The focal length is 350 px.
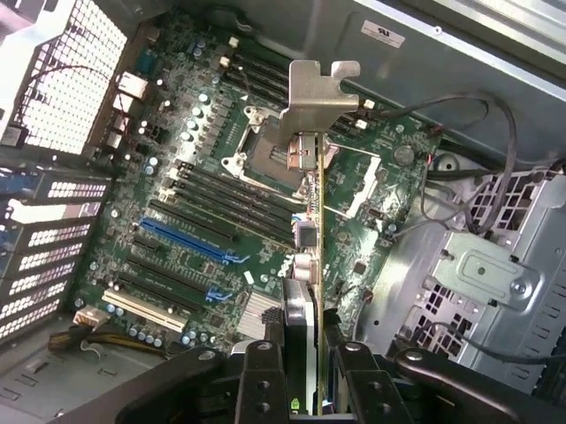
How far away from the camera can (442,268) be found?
0.280 meters

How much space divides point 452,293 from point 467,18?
240 millimetres

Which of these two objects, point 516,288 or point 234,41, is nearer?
point 516,288

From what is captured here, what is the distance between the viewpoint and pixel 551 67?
20.4 cm

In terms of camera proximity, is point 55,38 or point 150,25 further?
point 150,25

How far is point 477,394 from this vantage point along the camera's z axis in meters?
0.082

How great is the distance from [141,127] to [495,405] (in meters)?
0.354

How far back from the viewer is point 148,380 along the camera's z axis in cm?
8.7

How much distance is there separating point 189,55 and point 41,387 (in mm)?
314

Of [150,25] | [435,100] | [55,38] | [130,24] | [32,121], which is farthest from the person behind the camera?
[150,25]

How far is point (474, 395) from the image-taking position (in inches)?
3.23

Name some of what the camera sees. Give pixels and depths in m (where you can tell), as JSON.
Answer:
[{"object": "metal drive cage", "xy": [486, 275], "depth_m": 0.282}, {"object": "green motherboard", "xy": [202, 167], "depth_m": 0.350}, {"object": "gpu", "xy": [310, 265]}]

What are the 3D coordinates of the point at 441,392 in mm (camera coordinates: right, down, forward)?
(42, 46, 90)

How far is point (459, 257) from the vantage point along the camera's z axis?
0.279 metres

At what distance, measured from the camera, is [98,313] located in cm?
34.7

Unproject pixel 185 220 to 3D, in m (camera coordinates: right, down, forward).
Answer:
(-0.096, 0.004, 0.344)

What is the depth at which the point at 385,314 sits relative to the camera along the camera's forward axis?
37.9 cm

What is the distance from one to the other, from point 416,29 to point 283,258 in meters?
0.231
